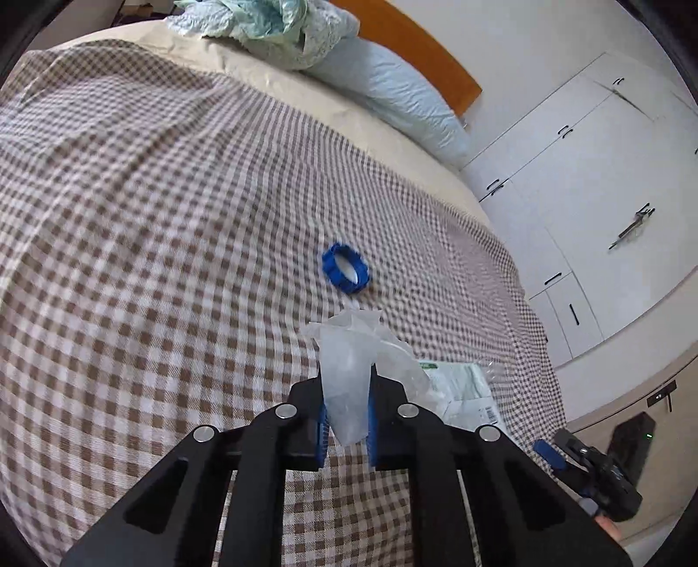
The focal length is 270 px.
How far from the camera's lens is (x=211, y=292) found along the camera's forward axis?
154 millimetres

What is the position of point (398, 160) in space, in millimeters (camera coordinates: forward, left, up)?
(674, -148, 368)

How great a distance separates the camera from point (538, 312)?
119.6cm

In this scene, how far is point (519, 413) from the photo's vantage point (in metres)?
0.376

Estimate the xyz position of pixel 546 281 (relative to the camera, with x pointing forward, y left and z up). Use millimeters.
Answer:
(1191, -1126, 62)

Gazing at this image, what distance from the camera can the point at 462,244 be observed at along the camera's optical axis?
60.7cm

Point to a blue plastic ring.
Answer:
(346,272)

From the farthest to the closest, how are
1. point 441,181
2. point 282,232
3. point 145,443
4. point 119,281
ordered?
point 441,181 > point 282,232 > point 119,281 > point 145,443

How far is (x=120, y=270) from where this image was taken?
0.379 ft

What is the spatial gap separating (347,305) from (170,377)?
0.563 ft

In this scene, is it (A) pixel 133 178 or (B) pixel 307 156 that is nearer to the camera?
(A) pixel 133 178

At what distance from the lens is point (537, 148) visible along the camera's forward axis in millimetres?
1339

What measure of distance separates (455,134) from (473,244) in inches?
26.90

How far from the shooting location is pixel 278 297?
0.194m

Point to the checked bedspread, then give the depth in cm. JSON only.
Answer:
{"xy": [152, 261], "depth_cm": 13.4}

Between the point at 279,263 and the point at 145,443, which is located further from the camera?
the point at 279,263

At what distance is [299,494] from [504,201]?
1.958 meters

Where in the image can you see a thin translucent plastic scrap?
(349, 371)

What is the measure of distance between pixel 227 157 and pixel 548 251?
1629mm

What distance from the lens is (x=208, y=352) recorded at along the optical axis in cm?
13.4
